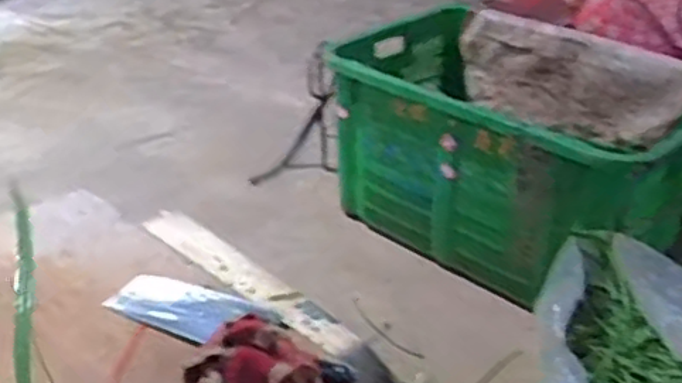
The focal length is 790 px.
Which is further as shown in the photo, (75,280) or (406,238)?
(406,238)

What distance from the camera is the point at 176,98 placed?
2280mm

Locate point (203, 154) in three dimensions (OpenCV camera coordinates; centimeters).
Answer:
(-35.4, -9.4, 202.5)

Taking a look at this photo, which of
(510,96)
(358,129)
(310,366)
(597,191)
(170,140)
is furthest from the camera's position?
(170,140)

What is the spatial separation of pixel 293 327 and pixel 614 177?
0.659 m

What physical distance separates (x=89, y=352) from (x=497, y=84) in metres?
1.356

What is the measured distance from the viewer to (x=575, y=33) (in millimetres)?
1732

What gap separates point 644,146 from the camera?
1.614 m

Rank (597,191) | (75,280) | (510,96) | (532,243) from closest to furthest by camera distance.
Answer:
(75,280)
(597,191)
(532,243)
(510,96)

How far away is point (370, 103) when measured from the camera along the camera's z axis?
156.6cm

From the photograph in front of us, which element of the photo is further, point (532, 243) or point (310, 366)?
point (532, 243)

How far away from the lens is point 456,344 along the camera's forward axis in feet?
4.711

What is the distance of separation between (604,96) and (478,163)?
0.446 m

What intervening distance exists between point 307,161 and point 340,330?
4.120 feet

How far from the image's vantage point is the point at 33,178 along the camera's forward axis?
6.274 ft

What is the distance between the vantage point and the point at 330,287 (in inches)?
59.83

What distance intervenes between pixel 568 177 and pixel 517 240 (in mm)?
185

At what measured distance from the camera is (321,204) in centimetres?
183.8

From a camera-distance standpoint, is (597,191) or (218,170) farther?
(218,170)

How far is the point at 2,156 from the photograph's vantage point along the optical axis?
6.332ft

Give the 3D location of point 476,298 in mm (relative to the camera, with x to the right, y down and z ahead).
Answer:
(256, 204, 1496)

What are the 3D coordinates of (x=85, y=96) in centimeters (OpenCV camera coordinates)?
(-74.2, -27.4, 229.3)

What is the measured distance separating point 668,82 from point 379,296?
0.707 metres
